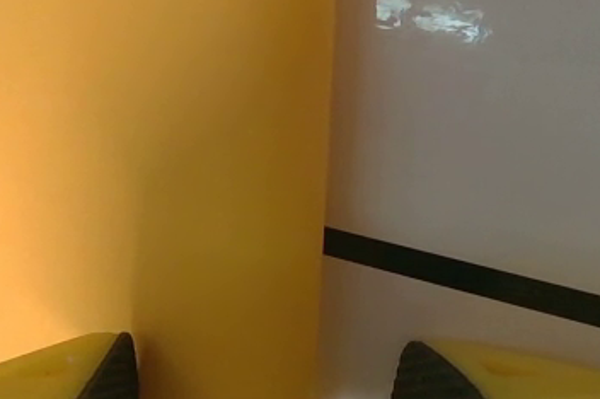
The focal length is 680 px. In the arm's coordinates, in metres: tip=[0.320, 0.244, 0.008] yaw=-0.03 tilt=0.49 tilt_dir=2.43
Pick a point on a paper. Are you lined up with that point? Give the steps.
Paper: pixel (96, 41)
Spot straight below the gripper: (278, 364)
Error right in the picture ≈ -0.023 m
Error up in the picture ≈ 0.044 m
Picture right, in the arm's axes = (cos(yaw), sin(yaw)) = (cos(-0.03), sin(-0.03)) = (1.000, -0.030)
Picture up, in the arm's axes = (-sin(yaw), cos(yaw)) = (0.030, 1.000)
Move = error right × picture right + error up × picture up = -0.023 × (1.000, -0.030) + 0.044 × (0.030, 1.000) = (-0.022, 0.045) m
Target = tip + move = (0.320, 0.244) + (-0.022, 0.045) = (0.298, 0.289) m
Length of the move = √((-0.022)² + 0.045²) = 0.050 m
Lined up (within 0.02 m)? 0.050 ≥ 0.02, so no
